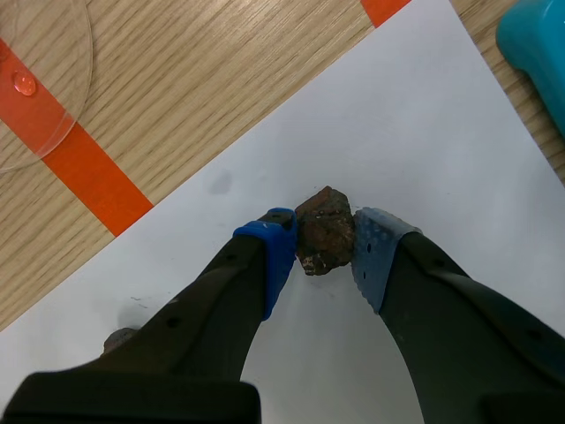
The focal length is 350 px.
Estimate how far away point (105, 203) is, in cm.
12.5
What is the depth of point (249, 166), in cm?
12.0
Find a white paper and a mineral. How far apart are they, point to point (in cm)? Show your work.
White paper: at (459, 142), depth ≈ 11.6 cm
Mineral: at (326, 228), depth ≈ 12.9 cm
Difference across the image ≈ 5.2 cm
Depth difference = 12.9 - 11.6 = 1.3 cm
Straight-line distance = √(difference across the image² + depth difference²) = √(5.2² + 1.3²) = 5.4 cm
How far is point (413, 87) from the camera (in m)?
0.112
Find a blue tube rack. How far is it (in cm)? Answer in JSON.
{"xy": [538, 49], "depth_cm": 9.8}
